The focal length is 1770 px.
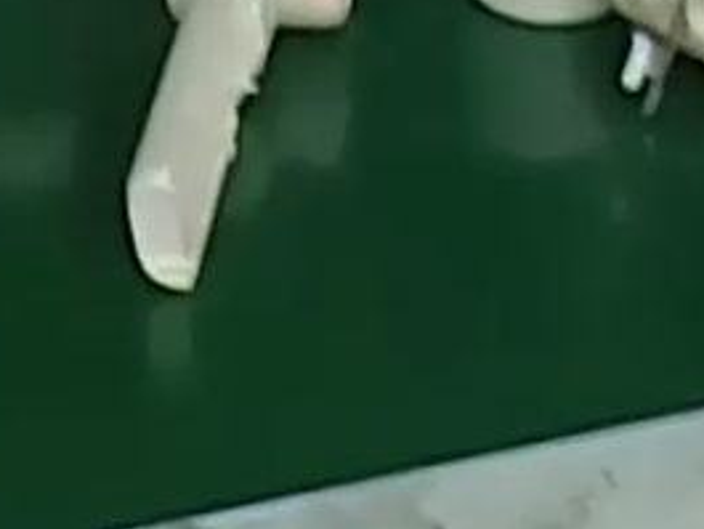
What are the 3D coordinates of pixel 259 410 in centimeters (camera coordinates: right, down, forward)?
(-2.8, 4.4, 53.3)

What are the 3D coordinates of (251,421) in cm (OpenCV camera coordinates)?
(-3.0, 4.7, 53.2)

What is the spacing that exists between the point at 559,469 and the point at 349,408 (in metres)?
0.124

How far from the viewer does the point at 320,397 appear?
1.760ft

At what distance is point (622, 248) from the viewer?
53.6 centimetres

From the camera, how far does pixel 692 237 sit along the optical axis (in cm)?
52.7

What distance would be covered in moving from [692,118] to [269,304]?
13.6 cm

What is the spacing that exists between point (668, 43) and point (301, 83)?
0.128m

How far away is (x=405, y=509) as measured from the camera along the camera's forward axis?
41.3 centimetres

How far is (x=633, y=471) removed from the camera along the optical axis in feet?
1.385

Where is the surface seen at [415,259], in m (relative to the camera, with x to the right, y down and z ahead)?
(0.020, -0.002, 0.553)

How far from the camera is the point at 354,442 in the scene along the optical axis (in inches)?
21.09

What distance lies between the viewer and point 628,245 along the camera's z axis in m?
0.534

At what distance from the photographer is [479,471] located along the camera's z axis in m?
0.423

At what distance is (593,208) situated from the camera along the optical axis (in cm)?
54.2
